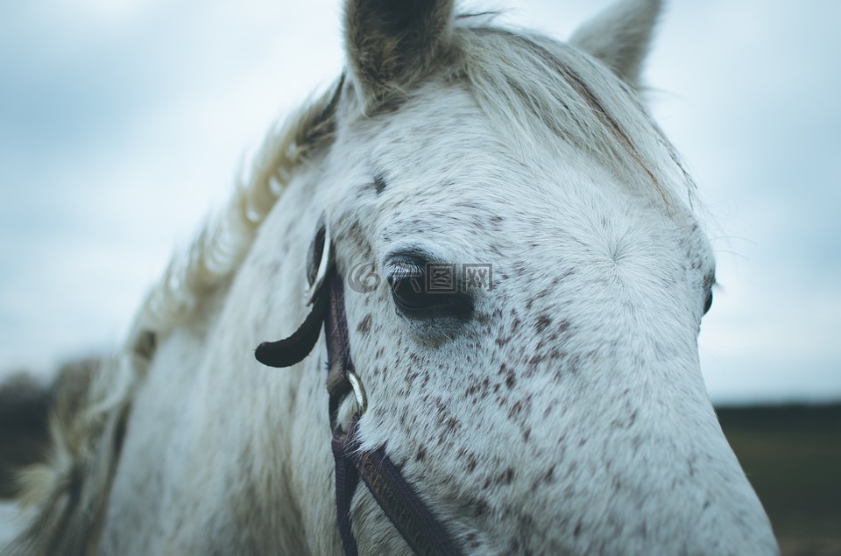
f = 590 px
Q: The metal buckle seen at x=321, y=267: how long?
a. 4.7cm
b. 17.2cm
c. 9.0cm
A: a
